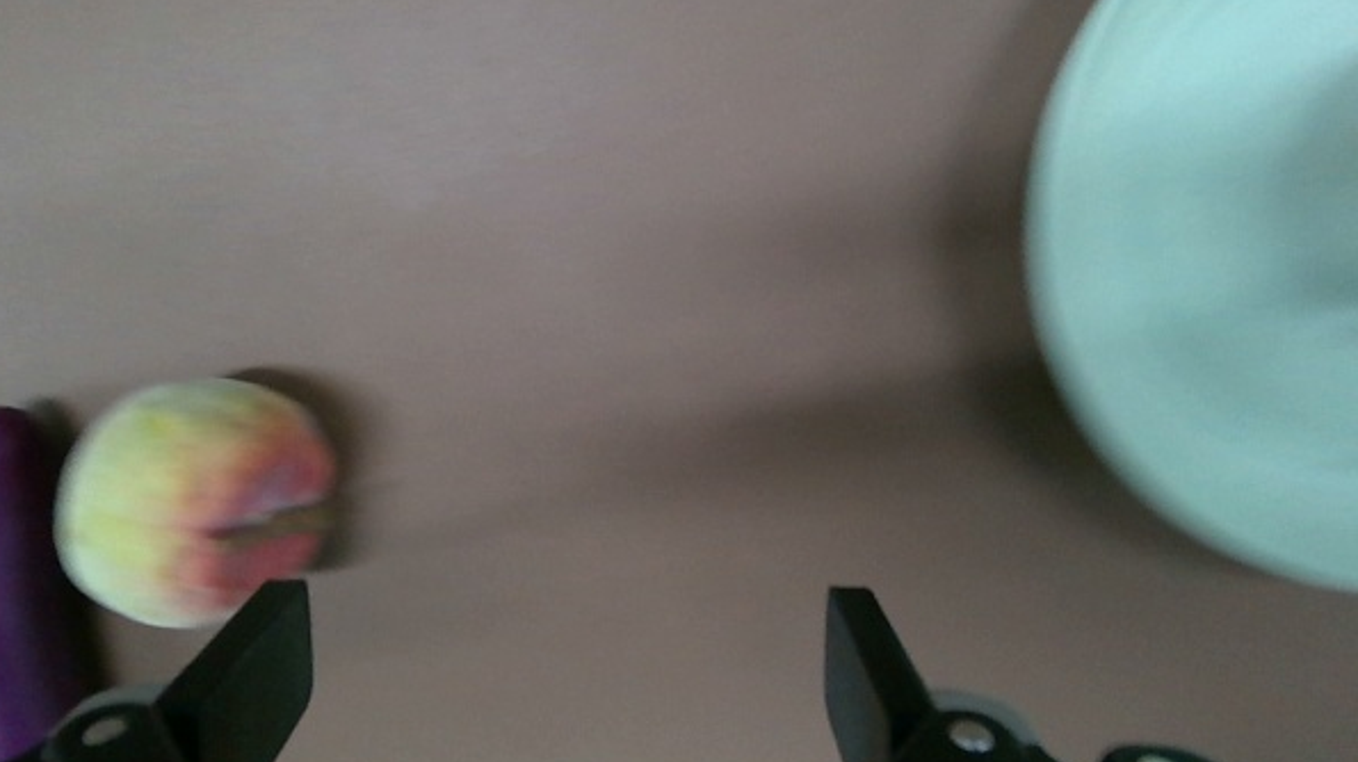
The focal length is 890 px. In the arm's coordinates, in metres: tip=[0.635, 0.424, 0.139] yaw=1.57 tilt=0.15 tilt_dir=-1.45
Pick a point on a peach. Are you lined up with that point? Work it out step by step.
Peach: pixel (192, 500)
Going straight down, the gripper lands at: (659, 402)
Gap right in the picture ≈ -0.131 m
Gap up in the picture ≈ -0.014 m
Picture right, in the arm's axes = (cos(yaw), sin(yaw)) = (cos(1.57), sin(1.57)) = (0.001, 1.000)
Picture up, in the arm's axes = (-sin(yaw), cos(yaw)) = (-1.000, 0.001)
Move = gap right · picture right + gap up · picture up = -0.131 · (0.001, 1.000) + (-0.014) · (-1.000, 0.001) = (0.014, -0.131) m
Goal = tip + move = (0.635, 0.424) + (0.014, -0.131) = (0.649, 0.293) m
Length of the move = √(0.014² + (-0.131)²) = 0.132 m
Lined up (within 0.02 m)? 0.132 ≥ 0.02, so no
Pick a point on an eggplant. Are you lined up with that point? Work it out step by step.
Eggplant: pixel (3, 594)
Going straight down, the gripper lands at: (659, 402)
Gap right in the picture ≈ -0.233 m
Gap up in the picture ≈ -0.066 m
Picture right, in the arm's axes = (cos(yaw), sin(yaw)) = (cos(1.57), sin(1.57)) = (0.001, 1.000)
Picture up, in the arm's axes = (-sin(yaw), cos(yaw)) = (-1.000, 0.001)
Move = gap right · picture right + gap up · picture up = -0.233 · (0.001, 1.000) + (-0.066) · (-1.000, 0.001) = (0.066, -0.233) m
Goal = tip + move = (0.635, 0.424) + (0.066, -0.233) = (0.701, 0.191) m
Length of the move = √(0.066² + (-0.233)²) = 0.242 m
Lined up (within 0.02 m)? 0.242 ≥ 0.02, so no
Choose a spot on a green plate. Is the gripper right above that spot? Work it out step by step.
Green plate: pixel (1224, 261)
Going straight down, the gripper lands at: (659, 402)
Gap right in the picture ≈ 0.176 m
Gap up in the picture ≈ 0.050 m
Picture right, in the arm's axes = (cos(yaw), sin(yaw)) = (cos(1.57), sin(1.57)) = (0.001, 1.000)
Picture up, in the arm's axes = (-sin(yaw), cos(yaw)) = (-1.000, 0.001)
Move = gap right · picture right + gap up · picture up = 0.176 · (0.001, 1.000) + 0.050 · (-1.000, 0.001) = (-0.050, 0.176) m
Goal = tip + move = (0.635, 0.424) + (-0.050, 0.176) = (0.585, 0.600) m
Length of the move = √((-0.050)² + 0.176²) = 0.183 m
Lined up (within 0.02 m)? 0.183 ≥ 0.02, so no
